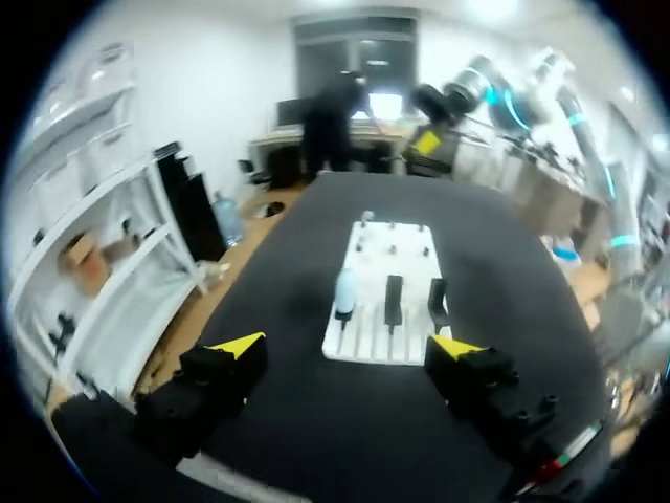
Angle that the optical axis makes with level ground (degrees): 37
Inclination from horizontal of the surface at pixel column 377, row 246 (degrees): 0
